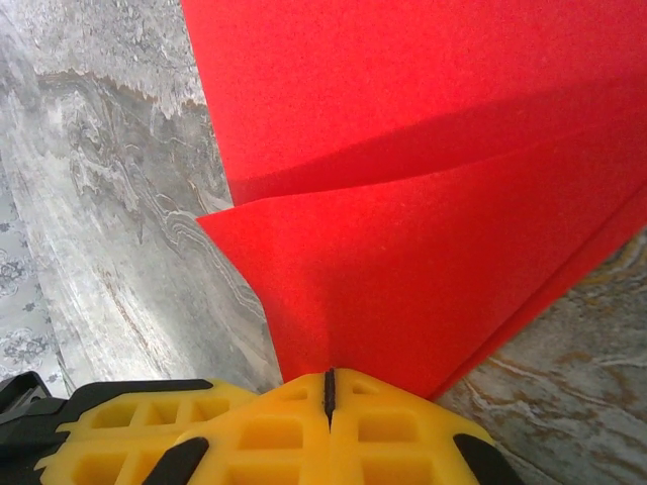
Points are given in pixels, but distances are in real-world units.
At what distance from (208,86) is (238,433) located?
0.273 ft

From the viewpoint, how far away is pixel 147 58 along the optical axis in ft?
0.411

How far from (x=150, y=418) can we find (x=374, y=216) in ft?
0.276

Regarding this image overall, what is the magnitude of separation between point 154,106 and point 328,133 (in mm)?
82

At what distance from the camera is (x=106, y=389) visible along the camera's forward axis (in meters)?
0.116

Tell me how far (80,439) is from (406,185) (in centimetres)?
9.9

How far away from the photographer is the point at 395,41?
6.1cm

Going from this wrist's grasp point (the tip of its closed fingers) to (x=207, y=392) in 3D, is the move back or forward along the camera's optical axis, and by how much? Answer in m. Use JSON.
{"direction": "forward", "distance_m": 0.023}

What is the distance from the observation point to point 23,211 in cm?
42.1

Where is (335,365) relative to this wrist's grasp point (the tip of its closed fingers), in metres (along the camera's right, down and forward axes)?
(0.001, -0.006, 0.000)

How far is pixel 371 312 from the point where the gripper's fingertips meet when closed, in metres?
0.027

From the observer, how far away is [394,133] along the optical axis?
66 millimetres

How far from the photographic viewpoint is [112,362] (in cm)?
29.2

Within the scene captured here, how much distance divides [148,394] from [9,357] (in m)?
0.581

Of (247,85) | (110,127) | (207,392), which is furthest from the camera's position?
(110,127)

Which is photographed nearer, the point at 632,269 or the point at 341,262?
the point at 632,269

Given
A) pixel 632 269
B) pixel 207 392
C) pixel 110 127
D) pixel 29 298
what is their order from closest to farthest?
pixel 632 269 → pixel 207 392 → pixel 110 127 → pixel 29 298

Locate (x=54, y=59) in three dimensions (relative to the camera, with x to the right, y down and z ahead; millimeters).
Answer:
(-137, -93, 197)

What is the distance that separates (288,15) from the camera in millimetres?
76

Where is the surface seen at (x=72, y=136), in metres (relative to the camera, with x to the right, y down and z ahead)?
(-0.136, -0.057, 0.211)

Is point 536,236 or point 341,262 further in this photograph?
point 341,262

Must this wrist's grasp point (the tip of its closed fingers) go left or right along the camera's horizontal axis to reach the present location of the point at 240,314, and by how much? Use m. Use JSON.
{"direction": "left", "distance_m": 0.028}

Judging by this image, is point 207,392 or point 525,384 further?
point 207,392

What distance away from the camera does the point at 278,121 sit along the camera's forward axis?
87 mm

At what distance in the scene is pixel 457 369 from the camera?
7.0 centimetres

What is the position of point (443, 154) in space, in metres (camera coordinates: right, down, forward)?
(0.018, -0.014, 0.061)

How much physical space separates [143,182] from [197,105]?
5.8 centimetres
